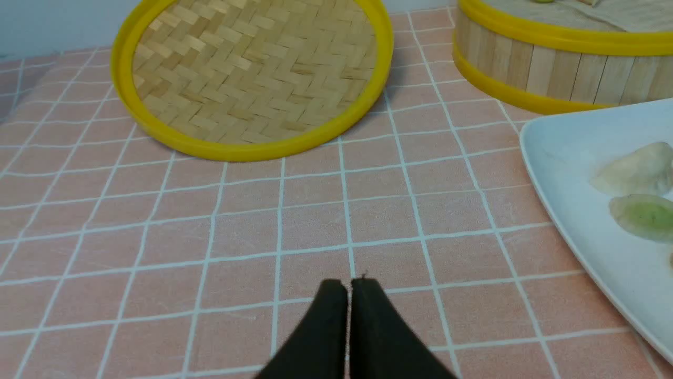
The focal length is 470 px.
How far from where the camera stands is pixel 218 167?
376 millimetres

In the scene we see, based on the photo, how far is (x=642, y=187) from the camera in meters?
0.305

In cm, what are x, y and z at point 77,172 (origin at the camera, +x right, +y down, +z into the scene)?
(-20.9, -1.8, 38.0)

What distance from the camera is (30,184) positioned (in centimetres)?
37.4

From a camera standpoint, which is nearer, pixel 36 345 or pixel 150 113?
pixel 36 345

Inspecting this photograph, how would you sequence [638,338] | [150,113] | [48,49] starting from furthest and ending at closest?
[48,49] → [150,113] → [638,338]

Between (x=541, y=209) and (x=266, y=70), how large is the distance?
0.265 metres

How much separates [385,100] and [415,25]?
0.160 metres

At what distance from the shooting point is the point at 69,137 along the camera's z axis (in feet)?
1.378

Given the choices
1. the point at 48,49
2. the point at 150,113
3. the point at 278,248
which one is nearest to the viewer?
the point at 278,248

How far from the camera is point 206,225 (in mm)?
328

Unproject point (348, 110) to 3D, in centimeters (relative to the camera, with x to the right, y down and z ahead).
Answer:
(0.8, -7.2, 40.1)

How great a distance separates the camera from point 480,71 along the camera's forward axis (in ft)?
1.390

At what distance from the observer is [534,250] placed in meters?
0.293

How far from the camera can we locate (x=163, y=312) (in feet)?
0.907

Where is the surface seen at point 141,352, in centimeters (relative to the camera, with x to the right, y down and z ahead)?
(-10.7, 8.5, 25.9)

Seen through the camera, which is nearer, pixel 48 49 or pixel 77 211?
pixel 77 211

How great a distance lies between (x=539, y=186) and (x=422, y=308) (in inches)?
4.32

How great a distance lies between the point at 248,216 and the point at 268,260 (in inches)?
1.74

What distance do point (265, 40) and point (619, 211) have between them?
0.327 metres

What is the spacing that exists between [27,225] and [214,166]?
13.6cm

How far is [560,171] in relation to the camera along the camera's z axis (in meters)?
0.333

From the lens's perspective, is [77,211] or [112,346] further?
[77,211]
